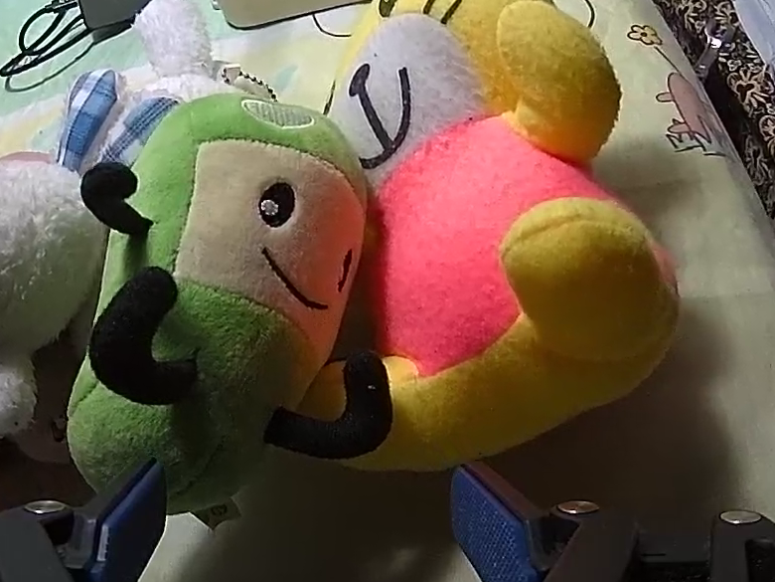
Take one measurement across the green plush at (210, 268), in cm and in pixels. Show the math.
Real size ≈ 11.4 cm
Opposite edges: (192, 101), (236, 490)
Size in the image = √((236 − 192)² + (490 − 101)²) = 391 px
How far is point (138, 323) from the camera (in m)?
0.16
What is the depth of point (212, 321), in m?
0.19
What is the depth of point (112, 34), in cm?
46.8
